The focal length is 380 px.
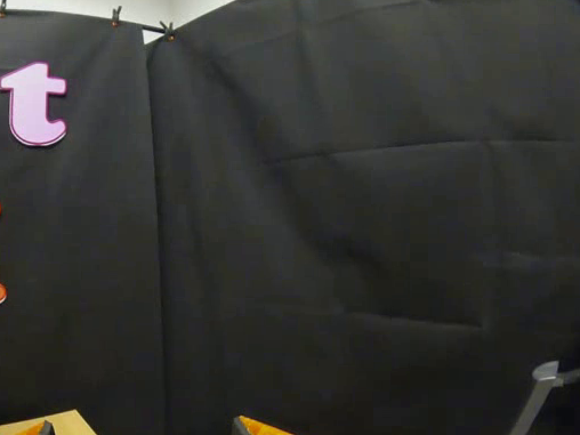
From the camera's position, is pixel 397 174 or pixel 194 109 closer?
pixel 397 174

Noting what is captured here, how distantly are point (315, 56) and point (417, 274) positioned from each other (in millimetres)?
225

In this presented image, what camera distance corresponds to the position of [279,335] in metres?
0.333

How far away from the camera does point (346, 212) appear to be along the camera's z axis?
11.99 inches

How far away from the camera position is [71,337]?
1.052ft

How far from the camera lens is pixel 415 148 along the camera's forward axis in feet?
0.893

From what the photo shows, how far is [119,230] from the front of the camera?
0.374 metres

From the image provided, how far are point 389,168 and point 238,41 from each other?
226mm

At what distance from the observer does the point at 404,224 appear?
27.8cm

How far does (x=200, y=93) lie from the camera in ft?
1.287

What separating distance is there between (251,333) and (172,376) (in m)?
0.148

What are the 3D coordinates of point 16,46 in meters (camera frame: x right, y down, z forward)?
(-0.273, -0.240, 0.283)

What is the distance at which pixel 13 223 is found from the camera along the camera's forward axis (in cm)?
28.2

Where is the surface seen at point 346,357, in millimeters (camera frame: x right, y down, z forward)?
(58, 132, 297)

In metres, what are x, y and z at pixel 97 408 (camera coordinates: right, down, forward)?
(-0.213, 0.264, 0.335)

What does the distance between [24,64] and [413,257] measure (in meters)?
0.437

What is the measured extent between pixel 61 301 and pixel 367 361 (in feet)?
1.033

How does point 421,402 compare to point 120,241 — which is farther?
point 120,241

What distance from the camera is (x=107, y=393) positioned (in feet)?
1.139

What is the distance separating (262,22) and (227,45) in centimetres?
5.4
